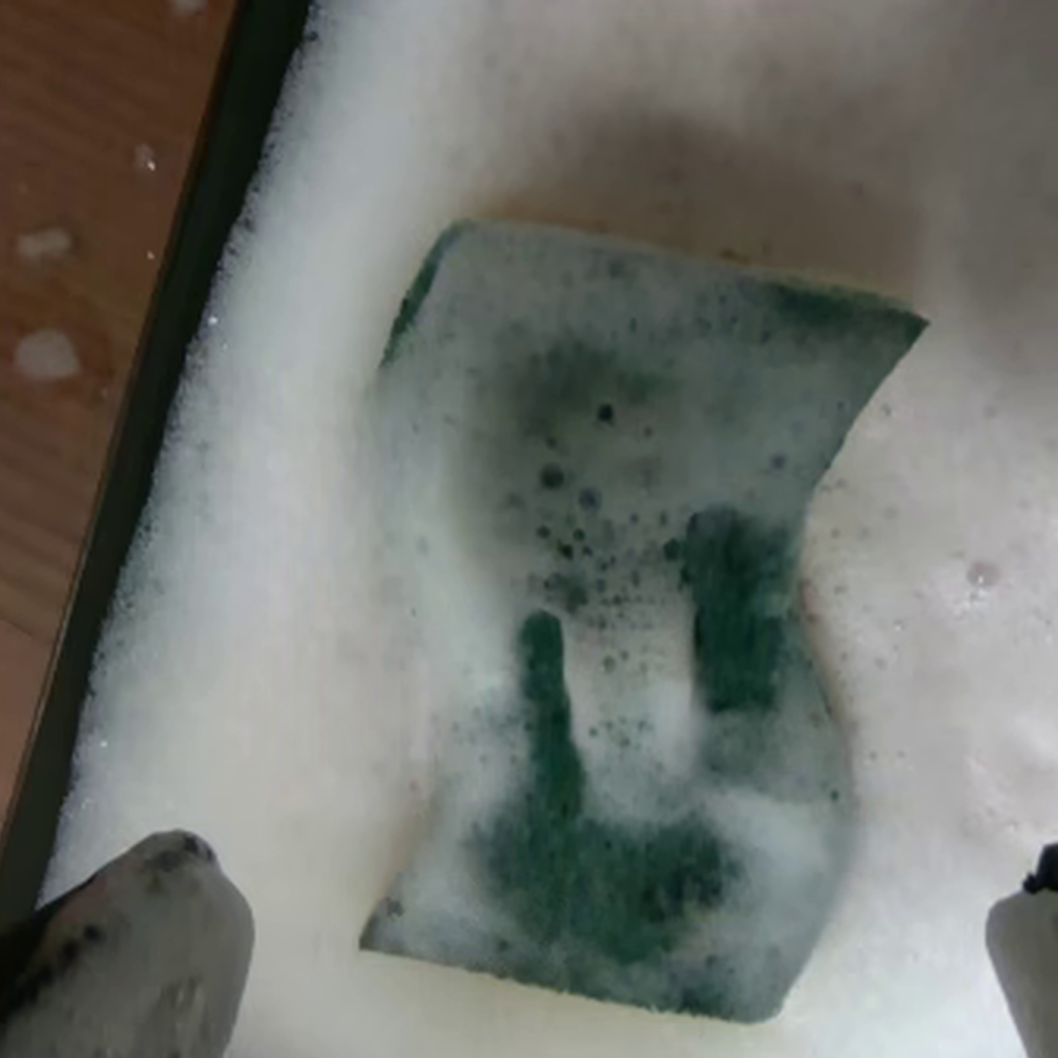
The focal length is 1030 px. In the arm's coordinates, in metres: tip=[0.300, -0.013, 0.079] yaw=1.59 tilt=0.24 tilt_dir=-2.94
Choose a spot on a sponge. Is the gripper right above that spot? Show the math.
Sponge: pixel (628, 706)
Where the gripper would land: (631, 652)
Offset right in the picture: about 0.000 m
Offset up in the picture: about -0.009 m
Picture right, in the arm's axes = (cos(yaw), sin(yaw)) = (cos(1.59), sin(1.59)) = (-0.019, 1.000)
Picture up, in the arm's axes = (-sin(yaw), cos(yaw)) = (-1.000, -0.019)
Move = offset right * picture right + offset up * picture up = 0.000 * (-0.019, 1.000) + (-0.009) * (-1.000, -0.019) = (0.009, 0.000) m
Target = tip + move = (0.300, -0.013) + (0.009, 0.000) = (0.309, -0.013) m
Distance to move = sqrt(0.009^2 + 0.000^2) = 0.009 m
Lined up (within 0.02 m)? 0.009 < 0.02, so yes
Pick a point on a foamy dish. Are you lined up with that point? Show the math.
Foamy dish: pixel (168, 407)
Where the gripper would land: (631, 652)
Offset right in the picture: about -0.082 m
Offset up in the picture: about 0.036 m
Picture right, in the arm's axes = (cos(yaw), sin(yaw)) = (cos(1.59), sin(1.59)) = (-0.019, 1.000)
Picture up, in the arm's axes = (-sin(yaw), cos(yaw)) = (-1.000, -0.019)
Move = offset right * picture right + offset up * picture up = -0.082 * (-0.019, 1.000) + 0.036 * (-1.000, -0.019) = (-0.034, -0.083) m
Target = tip + move = (0.300, -0.013) + (-0.034, -0.083) = (0.266, -0.096) m
Distance to move = sqrt((-0.034)^2 + (-0.083)^2) = 0.090 m
Lined up (within 0.02 m)? 0.090 >= 0.02, so no
